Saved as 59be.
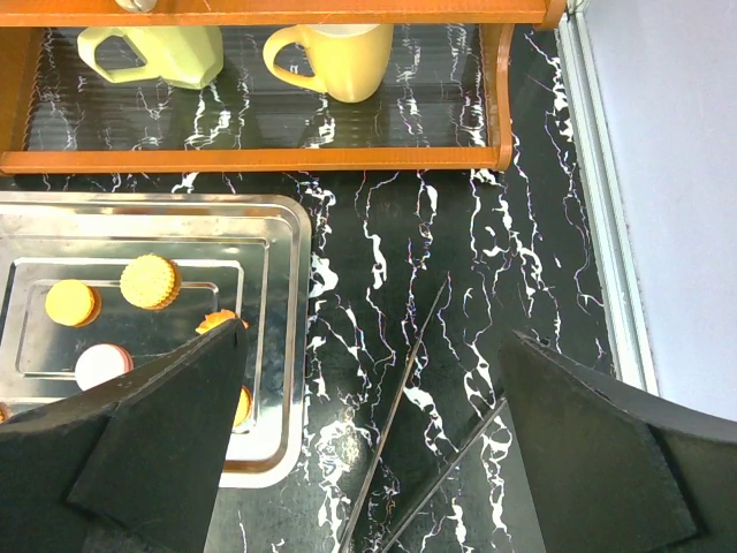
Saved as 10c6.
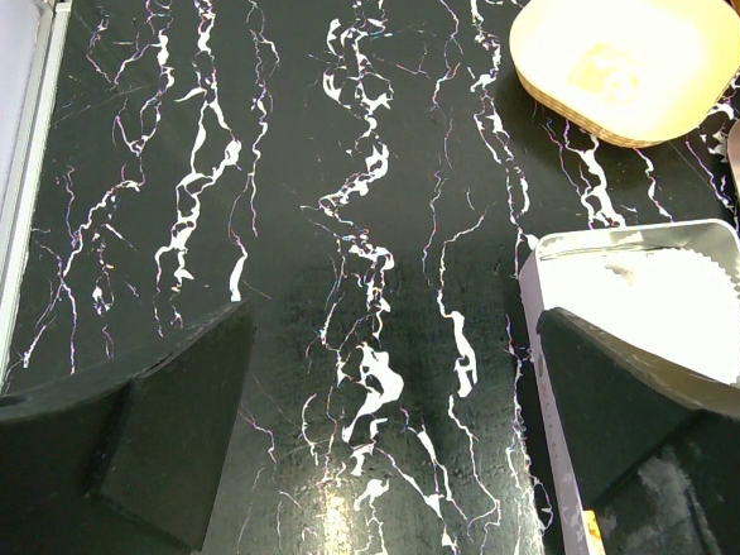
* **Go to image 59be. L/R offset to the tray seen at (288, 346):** 2.9 in left
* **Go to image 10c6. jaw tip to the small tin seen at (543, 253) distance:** 6.5 in
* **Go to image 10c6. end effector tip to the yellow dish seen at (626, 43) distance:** 13.1 in
